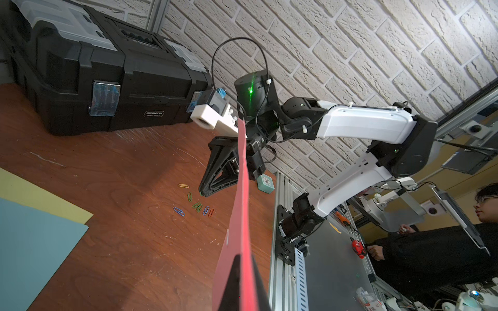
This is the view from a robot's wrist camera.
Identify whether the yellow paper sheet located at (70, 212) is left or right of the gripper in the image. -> left
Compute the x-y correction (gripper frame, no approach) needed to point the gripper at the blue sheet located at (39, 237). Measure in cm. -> left by 29.8 and down by 11.8
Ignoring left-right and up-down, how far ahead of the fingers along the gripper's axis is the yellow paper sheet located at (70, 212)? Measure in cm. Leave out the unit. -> 15.9
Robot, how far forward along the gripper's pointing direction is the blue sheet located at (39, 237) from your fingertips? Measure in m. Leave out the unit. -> 0.116
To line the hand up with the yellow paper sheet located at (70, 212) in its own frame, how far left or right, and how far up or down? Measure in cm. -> left by 29.0 and down by 11.4
